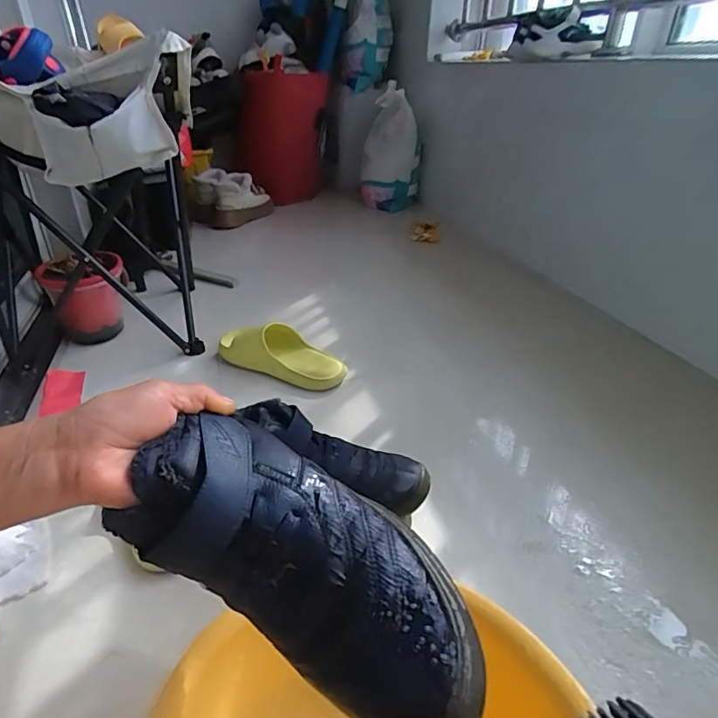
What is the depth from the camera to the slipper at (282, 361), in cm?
90.9
